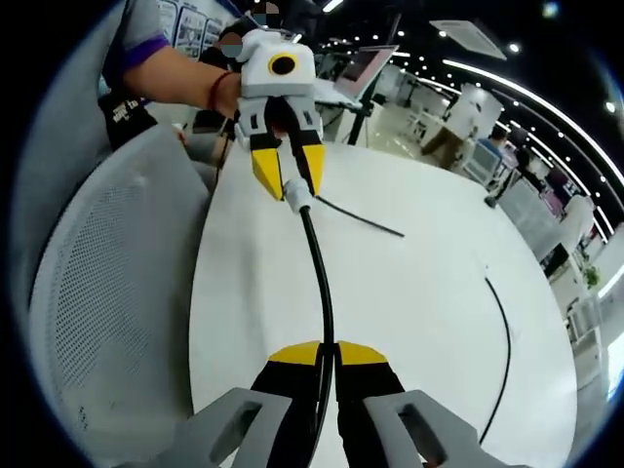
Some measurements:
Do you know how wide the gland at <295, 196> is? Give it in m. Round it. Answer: approximately 0.02m
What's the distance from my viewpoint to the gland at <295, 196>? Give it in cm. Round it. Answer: approximately 16cm
